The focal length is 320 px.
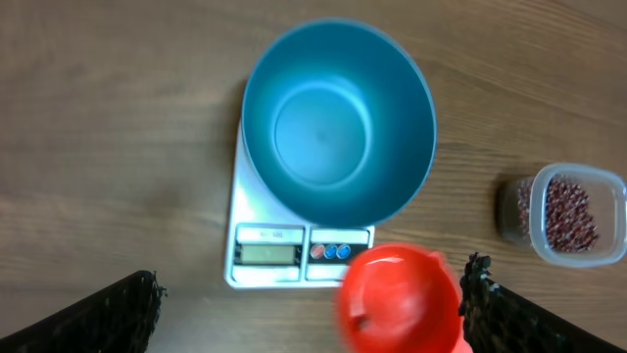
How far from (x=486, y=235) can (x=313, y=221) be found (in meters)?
0.296

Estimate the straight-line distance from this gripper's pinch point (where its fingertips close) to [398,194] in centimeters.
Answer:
19.8

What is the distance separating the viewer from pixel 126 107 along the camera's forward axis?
294mm

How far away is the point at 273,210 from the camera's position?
0.310 meters

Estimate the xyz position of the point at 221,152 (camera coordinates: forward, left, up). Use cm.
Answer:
(31.9, 9.3, 2.5)

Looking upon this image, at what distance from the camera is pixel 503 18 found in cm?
45.4

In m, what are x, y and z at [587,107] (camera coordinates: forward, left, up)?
(0.504, -0.436, 0.112)

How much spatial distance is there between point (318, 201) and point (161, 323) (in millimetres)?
185

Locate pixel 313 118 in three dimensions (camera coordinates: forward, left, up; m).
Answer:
(0.311, 0.001, 0.058)

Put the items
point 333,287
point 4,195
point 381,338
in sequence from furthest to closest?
1. point 333,287
2. point 4,195
3. point 381,338

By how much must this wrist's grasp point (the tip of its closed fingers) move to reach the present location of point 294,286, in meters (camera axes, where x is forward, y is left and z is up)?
(0.227, 0.020, -0.077)

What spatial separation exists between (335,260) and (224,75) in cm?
22.3

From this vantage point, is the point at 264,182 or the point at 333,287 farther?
the point at 333,287

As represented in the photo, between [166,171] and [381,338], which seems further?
[166,171]

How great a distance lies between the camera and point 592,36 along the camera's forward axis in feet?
1.694

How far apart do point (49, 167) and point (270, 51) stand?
0.713 feet

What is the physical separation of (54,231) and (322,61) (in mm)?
278

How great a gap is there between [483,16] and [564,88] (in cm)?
18.2

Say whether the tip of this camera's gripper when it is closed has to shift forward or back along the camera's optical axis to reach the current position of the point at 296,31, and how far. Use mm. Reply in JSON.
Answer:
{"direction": "forward", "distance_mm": 144}

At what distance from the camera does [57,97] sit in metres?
0.277

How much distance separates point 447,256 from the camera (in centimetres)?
40.1

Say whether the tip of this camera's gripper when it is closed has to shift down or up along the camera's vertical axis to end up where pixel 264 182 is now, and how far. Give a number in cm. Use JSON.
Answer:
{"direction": "up", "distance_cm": 3.0}

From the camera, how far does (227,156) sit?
1.053ft

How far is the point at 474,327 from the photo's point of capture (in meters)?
0.091

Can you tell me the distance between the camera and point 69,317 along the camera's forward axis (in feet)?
0.213

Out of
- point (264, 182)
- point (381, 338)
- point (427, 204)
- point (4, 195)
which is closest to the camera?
point (381, 338)
